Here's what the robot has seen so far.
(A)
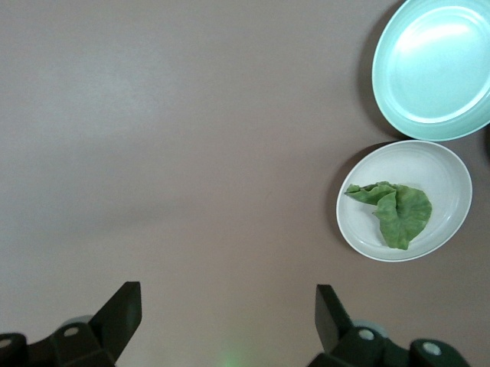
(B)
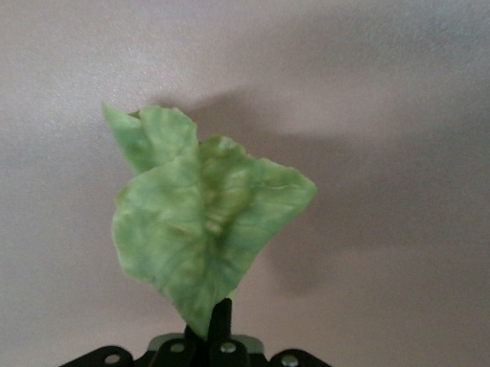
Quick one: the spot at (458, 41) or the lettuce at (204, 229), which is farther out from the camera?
The spot at (458, 41).
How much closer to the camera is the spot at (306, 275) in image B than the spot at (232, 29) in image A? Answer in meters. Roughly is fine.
0.17 m.
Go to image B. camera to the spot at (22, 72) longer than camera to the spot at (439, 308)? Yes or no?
No.
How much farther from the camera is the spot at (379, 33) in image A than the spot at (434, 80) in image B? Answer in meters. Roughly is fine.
0.20 m.
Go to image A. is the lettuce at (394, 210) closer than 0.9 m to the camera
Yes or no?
Yes.
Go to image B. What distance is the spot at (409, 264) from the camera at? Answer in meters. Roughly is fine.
0.22 m.
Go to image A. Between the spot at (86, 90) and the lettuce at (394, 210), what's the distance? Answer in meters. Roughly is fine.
0.48 m.
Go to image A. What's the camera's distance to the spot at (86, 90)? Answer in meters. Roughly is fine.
0.42 m.
